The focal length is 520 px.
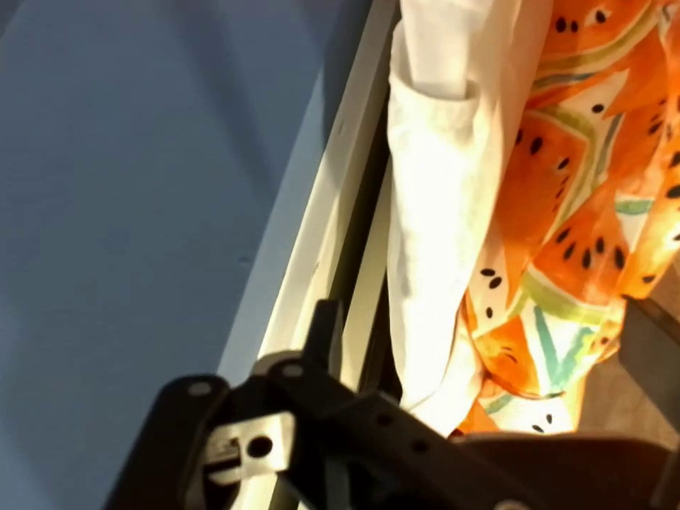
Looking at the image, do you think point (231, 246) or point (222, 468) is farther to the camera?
point (231, 246)

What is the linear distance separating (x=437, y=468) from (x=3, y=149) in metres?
0.203

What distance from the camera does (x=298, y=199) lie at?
227 millimetres

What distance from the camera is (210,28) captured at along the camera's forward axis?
0.215 meters

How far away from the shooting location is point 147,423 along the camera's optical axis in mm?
101

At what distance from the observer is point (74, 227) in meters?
0.196

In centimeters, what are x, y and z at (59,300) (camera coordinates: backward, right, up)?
(-18.9, -9.6, -1.6)

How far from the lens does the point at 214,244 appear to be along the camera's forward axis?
18.9 centimetres

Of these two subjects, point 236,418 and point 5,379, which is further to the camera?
point 5,379

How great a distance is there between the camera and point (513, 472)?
8.5 cm

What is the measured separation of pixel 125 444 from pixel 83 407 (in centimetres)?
1.9

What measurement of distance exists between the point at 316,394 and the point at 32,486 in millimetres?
122

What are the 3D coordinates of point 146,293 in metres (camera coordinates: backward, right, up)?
(-0.186, -0.066, -0.013)

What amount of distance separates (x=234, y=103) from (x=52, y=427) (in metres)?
0.129

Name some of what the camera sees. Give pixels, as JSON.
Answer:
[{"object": "white sleeve", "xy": [440, 205]}]

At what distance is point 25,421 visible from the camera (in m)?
0.179

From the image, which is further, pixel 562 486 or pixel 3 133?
pixel 3 133

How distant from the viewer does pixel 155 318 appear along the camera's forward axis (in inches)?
7.22
